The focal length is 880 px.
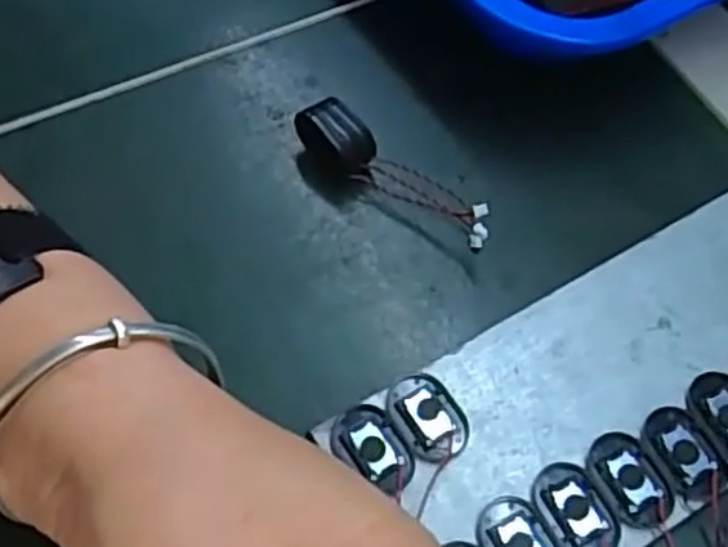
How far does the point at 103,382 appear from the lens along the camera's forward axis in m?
0.20

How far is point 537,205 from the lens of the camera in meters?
0.32

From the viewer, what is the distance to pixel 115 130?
0.33 m

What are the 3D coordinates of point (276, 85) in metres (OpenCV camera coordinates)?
(-0.034, -0.073, 0.339)

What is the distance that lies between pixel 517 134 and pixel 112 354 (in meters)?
0.19

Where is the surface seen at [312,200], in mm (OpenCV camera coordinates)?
(-19, -27, 315)

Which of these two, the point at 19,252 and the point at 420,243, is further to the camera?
the point at 420,243

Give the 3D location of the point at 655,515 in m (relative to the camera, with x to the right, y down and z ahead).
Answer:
(0.085, 0.071, 0.261)

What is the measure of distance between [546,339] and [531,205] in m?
0.06

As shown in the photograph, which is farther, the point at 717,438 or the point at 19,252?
the point at 717,438

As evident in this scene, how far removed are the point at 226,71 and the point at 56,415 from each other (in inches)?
7.33

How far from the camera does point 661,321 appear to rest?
0.29 metres

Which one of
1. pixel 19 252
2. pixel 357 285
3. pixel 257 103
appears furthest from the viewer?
pixel 257 103

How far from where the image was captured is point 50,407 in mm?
196

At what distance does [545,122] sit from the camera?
335 millimetres

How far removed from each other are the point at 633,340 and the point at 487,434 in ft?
0.20

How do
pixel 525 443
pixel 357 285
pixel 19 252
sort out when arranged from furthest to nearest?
1. pixel 357 285
2. pixel 525 443
3. pixel 19 252

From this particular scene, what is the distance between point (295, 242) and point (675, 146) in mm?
150

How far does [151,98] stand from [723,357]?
226mm

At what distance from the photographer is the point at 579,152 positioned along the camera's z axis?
0.33m

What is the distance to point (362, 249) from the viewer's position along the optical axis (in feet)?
1.01

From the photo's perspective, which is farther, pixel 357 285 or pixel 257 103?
pixel 257 103

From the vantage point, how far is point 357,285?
0.30 metres
